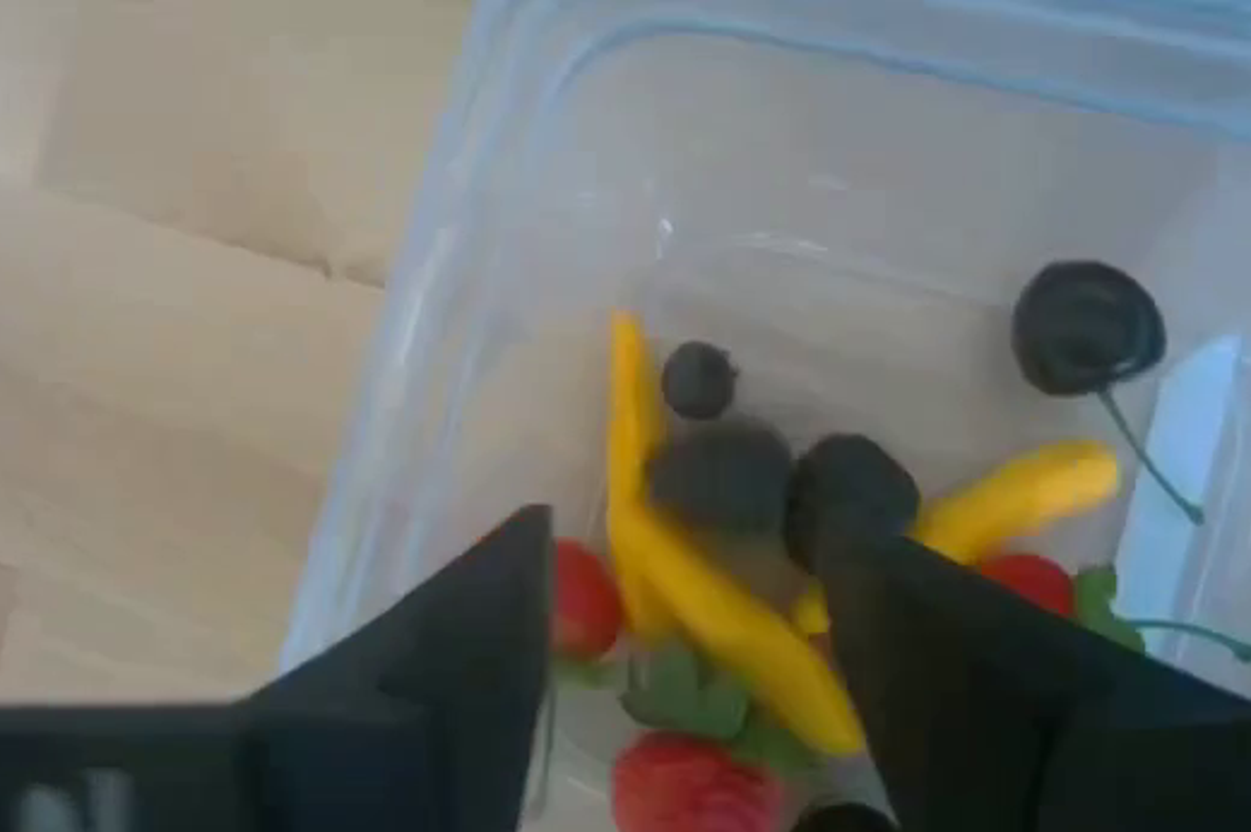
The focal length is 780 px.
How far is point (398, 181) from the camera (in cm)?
18.3
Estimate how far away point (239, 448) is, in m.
0.186
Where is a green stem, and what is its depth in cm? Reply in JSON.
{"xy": [1105, 395], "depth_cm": 15.0}
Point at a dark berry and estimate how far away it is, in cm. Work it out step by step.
Position in the image: (698, 369)
Endpoints: (698, 342), (698, 419)
Size in pixels = 419 - 342 = 77 px
True size ≈ 1.6 cm
Distance from the camera = focal length · true size / size in pixels = 780 · 1.6 / 77 = 16.2 cm
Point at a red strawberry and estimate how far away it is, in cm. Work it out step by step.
Position in the image: (694, 801)
Endpoints: (612, 797), (783, 797)
Size in pixels = 783 - 612 = 171 px
True size ≈ 3.2 cm
Distance from the camera = focal length · true size / size in pixels = 780 · 3.2 / 171 = 14.6 cm
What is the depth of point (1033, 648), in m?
0.068
